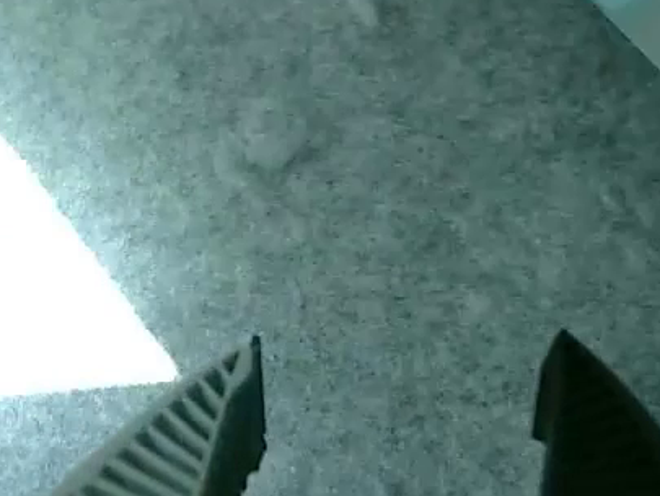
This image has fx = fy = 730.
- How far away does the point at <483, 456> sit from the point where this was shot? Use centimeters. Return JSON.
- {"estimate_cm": 27.9}
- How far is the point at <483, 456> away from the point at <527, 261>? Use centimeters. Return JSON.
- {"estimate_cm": 7.6}
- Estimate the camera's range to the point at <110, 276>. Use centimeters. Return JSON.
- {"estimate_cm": 31.7}
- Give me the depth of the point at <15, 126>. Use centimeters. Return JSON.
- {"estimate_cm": 33.1}
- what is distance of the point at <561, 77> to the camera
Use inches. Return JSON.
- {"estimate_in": 11.0}
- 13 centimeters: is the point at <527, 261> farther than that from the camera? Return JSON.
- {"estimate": true}
